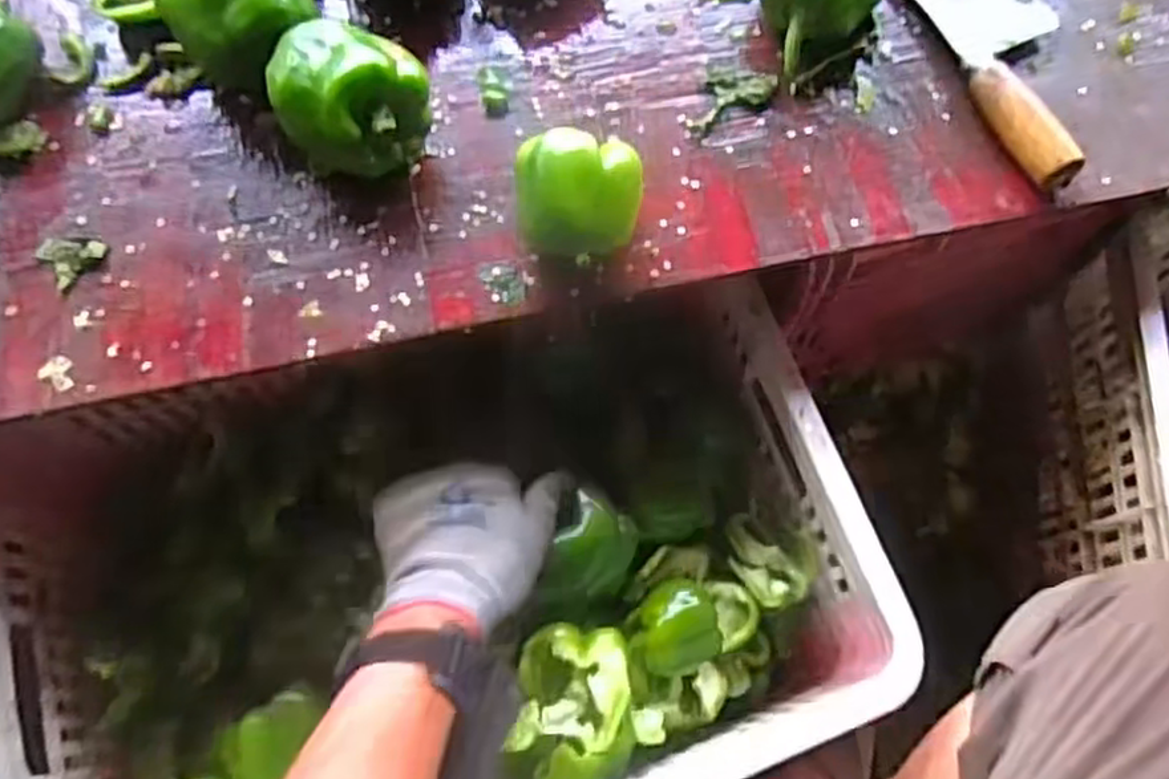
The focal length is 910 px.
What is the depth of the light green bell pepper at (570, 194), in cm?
50.6
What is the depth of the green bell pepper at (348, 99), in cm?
52.7
